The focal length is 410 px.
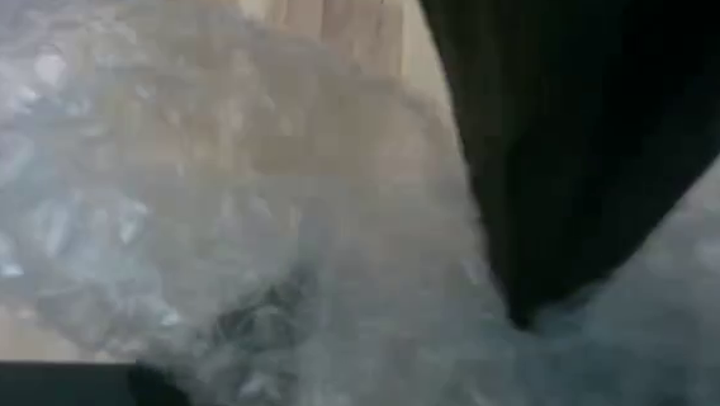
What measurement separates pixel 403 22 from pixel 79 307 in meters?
0.213

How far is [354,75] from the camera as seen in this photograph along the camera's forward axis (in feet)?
0.715

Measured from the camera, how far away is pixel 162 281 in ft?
0.594

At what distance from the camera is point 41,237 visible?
18.0 cm

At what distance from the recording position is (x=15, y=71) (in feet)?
0.657

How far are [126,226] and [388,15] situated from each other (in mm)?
172

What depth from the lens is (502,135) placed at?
65mm

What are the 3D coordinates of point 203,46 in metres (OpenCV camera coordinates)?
(-0.082, -0.082, 0.213)

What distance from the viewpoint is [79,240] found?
0.182m

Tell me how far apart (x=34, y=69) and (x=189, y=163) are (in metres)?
0.091

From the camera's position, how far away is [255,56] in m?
0.215

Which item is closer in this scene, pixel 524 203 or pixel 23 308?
pixel 524 203

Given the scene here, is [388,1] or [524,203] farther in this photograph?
[388,1]

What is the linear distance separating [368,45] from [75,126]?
0.153 metres

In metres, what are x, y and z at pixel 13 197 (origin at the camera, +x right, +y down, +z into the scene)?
(-0.157, -0.003, 0.183)

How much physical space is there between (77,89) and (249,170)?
9.6cm

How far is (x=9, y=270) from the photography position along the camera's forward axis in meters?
0.178

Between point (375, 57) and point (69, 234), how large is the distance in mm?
171

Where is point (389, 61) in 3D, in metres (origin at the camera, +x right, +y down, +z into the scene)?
(0.016, -0.076, 0.221)

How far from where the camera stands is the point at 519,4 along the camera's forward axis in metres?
0.054

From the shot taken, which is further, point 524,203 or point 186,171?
point 186,171
